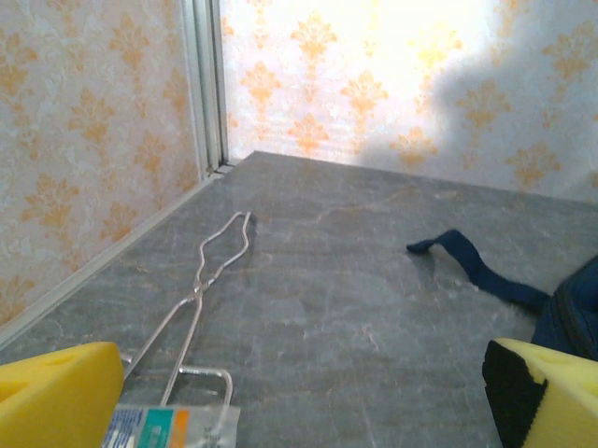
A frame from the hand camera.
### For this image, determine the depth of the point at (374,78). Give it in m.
0.464 m.

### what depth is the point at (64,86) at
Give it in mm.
Roughly 325 mm from the viewpoint.

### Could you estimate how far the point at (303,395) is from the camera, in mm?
About 214 mm.

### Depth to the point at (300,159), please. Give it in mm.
Its depth is about 535 mm.

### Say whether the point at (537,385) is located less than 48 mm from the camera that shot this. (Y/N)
N

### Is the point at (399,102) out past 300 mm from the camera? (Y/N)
Y

